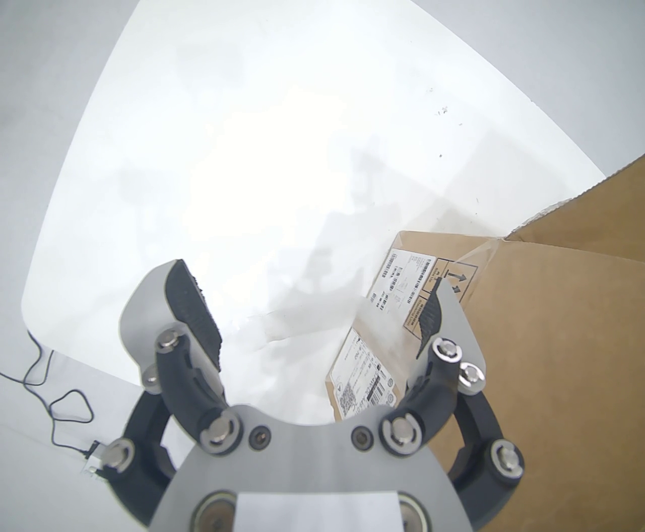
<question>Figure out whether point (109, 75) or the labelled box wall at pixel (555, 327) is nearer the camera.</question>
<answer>labelled box wall at pixel (555, 327)</answer>
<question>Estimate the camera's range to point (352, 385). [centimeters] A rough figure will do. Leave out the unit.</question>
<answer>27</answer>
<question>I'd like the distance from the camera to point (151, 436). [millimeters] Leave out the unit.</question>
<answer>72</answer>
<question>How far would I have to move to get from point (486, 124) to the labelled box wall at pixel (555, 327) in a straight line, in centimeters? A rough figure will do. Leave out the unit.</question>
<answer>31</answer>
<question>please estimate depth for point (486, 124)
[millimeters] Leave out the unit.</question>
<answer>304</answer>
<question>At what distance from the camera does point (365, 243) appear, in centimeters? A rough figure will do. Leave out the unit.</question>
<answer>31</answer>
